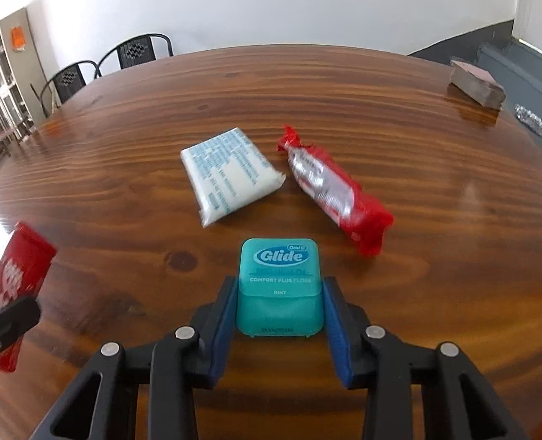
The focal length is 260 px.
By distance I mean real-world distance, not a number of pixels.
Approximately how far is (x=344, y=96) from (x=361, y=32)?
1.437m

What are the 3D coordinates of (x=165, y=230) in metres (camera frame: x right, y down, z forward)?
(-0.071, 0.007, 0.165)

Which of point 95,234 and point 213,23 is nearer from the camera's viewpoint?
point 95,234

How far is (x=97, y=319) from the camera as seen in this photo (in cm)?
12.5

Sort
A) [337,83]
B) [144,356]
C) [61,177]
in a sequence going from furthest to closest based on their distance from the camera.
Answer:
[337,83]
[61,177]
[144,356]

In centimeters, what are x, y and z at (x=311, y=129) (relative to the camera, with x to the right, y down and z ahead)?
(3.7, -8.5, 22.9)

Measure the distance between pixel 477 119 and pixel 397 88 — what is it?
12.5 cm

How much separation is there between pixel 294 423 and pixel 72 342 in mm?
139

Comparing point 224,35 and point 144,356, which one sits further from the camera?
point 224,35

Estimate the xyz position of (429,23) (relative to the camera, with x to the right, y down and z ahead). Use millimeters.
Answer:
(963, -1213, 1004)

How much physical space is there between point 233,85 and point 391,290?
0.314m

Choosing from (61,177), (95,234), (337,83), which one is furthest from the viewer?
(337,83)

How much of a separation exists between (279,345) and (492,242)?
16.5 cm

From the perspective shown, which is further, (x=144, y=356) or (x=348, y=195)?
(x=348, y=195)

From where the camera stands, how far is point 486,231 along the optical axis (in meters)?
0.143

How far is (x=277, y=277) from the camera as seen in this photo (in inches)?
4.70

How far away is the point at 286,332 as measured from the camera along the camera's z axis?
11.0 centimetres

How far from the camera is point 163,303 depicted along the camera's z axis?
0.132 m

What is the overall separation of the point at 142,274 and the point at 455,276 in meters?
0.194

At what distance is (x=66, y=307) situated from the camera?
129 mm

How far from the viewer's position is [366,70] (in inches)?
13.42

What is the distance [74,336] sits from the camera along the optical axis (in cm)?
11.6

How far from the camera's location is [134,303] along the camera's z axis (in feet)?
0.433
